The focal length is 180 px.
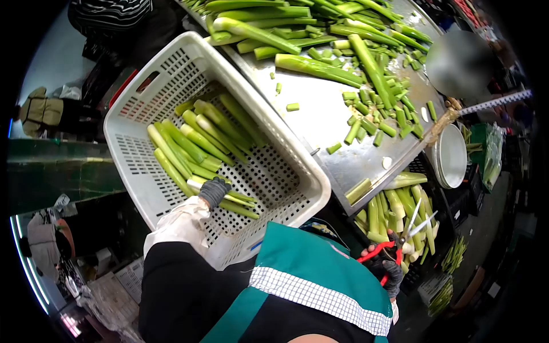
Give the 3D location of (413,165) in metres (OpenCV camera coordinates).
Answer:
(0.569, -0.029, 0.555)

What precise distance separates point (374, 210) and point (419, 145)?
30.6cm

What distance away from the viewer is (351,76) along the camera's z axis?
39.7 centimetres

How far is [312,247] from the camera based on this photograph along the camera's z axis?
23.7 centimetres

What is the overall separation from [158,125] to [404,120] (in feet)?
2.882

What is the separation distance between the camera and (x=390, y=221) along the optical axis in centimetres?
52.5

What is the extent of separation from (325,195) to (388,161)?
0.236 meters

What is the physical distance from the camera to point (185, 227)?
34.2 cm

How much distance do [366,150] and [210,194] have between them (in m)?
0.468

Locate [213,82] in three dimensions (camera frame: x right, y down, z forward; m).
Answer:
(-0.261, -0.391, 0.653)

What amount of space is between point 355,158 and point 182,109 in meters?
0.661

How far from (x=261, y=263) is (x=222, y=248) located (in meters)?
0.404

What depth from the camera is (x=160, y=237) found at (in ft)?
0.855

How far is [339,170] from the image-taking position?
0.426m

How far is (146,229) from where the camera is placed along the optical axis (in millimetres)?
348

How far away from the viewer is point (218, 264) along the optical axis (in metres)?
0.438

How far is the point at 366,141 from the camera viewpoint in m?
0.418

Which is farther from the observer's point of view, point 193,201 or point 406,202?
point 406,202

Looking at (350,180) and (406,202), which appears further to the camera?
(406,202)

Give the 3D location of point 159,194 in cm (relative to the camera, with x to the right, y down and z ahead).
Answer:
(-35.7, 6.6, 46.0)
